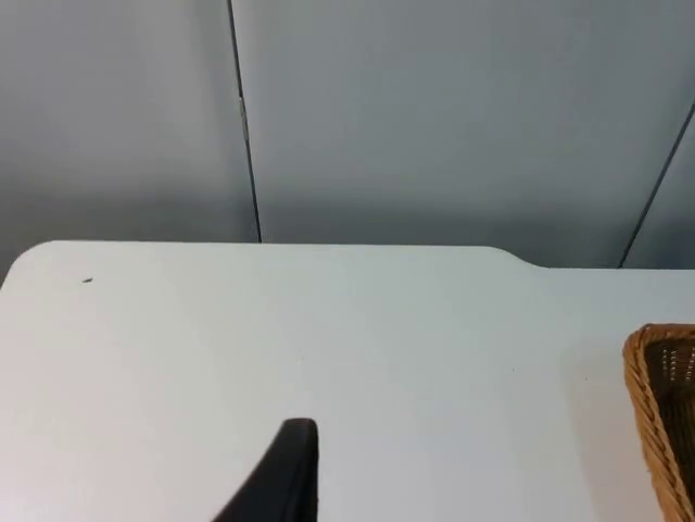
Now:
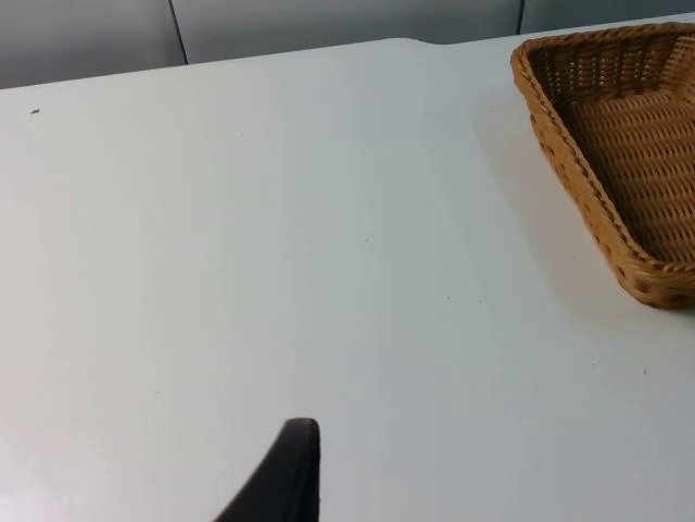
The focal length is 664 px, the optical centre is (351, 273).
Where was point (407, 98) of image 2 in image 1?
[494, 339]
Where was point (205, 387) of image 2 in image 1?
out of view
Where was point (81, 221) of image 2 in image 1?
[109, 455]
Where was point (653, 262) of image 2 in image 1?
out of view
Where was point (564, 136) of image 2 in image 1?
[682, 497]
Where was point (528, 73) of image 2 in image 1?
[645, 379]
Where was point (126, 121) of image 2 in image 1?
[182, 311]
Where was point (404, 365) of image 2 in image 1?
out of view
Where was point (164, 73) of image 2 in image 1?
[233, 249]
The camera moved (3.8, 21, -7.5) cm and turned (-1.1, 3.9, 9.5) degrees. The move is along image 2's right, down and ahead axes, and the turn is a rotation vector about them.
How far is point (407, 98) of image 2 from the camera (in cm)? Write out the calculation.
Same point in image 1: (494, 339)
Lens distortion: small
Without the rotation = (494, 339) rotated by (1.1, -3.9, -9.5) degrees = (455, 305)
Parallax in y = 305 − 98 = 207 px
Pixels from centre = 305 − 273 = 32 px
Depth = (focal length × move down − pixels from centre × move ahead) ÷ parallax = (664 × 21 − 32 × (-7.5)) ÷ 207 = (13944 − (-240)) ÷ 207 = 14184 ÷ 207 = 68.5 cm
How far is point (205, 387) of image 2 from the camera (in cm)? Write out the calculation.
Same point in image 1: out of view, so can't triangulate
Depth by eye ≈ 46.4 cm
